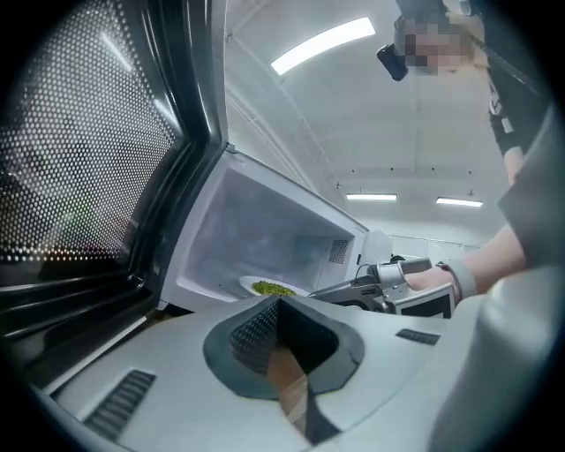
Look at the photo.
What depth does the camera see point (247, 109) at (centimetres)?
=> 169.8
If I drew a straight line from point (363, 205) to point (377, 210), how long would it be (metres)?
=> 0.487
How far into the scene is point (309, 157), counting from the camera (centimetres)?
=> 308.8
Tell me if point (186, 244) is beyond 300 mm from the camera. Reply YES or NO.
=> NO
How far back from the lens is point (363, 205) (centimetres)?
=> 393.9
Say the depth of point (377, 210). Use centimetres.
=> 362.2
